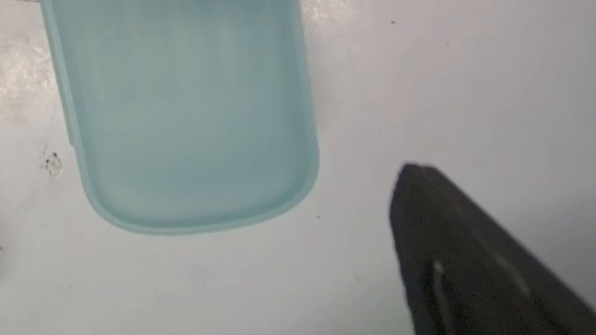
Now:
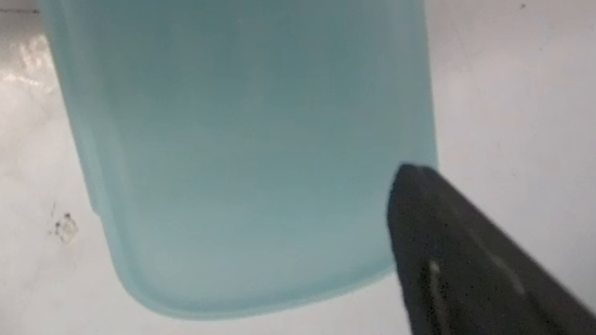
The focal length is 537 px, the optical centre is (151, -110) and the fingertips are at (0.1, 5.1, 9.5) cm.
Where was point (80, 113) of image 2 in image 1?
[65, 77]
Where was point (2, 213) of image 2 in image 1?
[9, 148]
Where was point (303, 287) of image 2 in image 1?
[221, 217]
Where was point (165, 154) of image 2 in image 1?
[120, 110]
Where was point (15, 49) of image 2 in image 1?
[23, 27]
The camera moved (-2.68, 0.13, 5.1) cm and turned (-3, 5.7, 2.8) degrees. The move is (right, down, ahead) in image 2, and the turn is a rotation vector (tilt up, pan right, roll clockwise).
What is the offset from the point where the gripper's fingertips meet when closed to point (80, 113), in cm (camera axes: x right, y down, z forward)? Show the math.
Match in image 1: (65, 77)
Lens distortion: small
Corrected for the turn = (65, 77) rotated by (3, -5.7, -2.8) degrees = (20, 55)
Disparity in x = 20 - 80 = -60 px
Pixels from centre = 20 - 151 = -131 px
Depth = (focal length * move right - pixels from centre * move ahead) / disparity = (537 * (-2.68) - (-131) * 5.1) / (-60) = (-1439.16 - (-668.1)) / (-60) = -771.06 / (-60) = 12.9 cm
Right of the camera ≈ -1.7 cm
Down from the camera ≈ 5.0 cm
Offset = (right, down, depth) - fingertips = (-1.7, 5.0, 12.9) - (0.1, 5.1, 9.5) = (-1.8, -0.1, 3.4) cm
Is that point where the fingertips would close? no
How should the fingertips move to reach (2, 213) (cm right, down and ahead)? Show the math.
Match in image 1: (9, 148)
Lens distortion: small
Corrected for the turn = (9, 148) rotated by (3, -5.7, -2.8) degrees = (-33, 129)
Disparity in y = 129 - 213 = -84 px
Pixels from centre = 129 - (-110) = 239 px
Depth = (focal length * move down - pixels from centre * move ahead) / disparity = (537 * 0.13 - 239 * 5.1) / (-84) = (69.81 - 1218.9) / (-84) = -1149.09 / (-84) = 13.7 cm
Right of the camera ≈ -3.8 cm
Down from the camera ≈ 7.7 cm
Offset = (right, down, depth) - fingertips = (-3.8, 7.7, 13.7) - (0.1, 5.1, 9.5) = (-3.9, 2.6, 4.2) cm
Is that point where the fingertips would close? no
